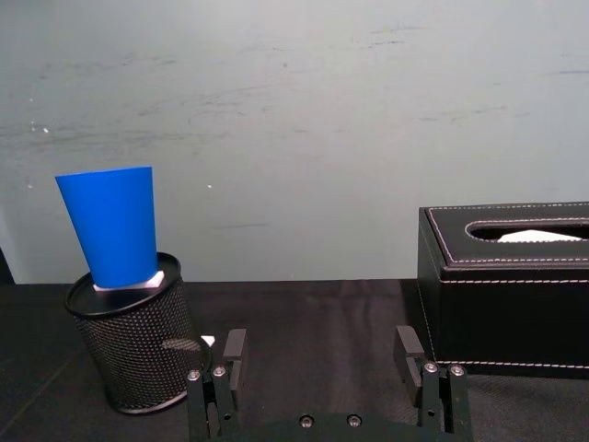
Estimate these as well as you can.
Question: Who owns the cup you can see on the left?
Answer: I can't tell from the photo who owns it.

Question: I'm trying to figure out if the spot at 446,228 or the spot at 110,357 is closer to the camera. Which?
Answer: spot at 110,357

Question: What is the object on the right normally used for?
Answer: Holding and dispensing tissues

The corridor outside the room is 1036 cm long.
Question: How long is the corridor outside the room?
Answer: The corridor outside the room is 1036 cm long.

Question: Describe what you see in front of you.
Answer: A blue cup sits on top of a black mesh holder on the left and a black tissue box with light stitching is on the right, on a dark cloth in front of a scuffed grey wall, with gripper fingers at the bottom.

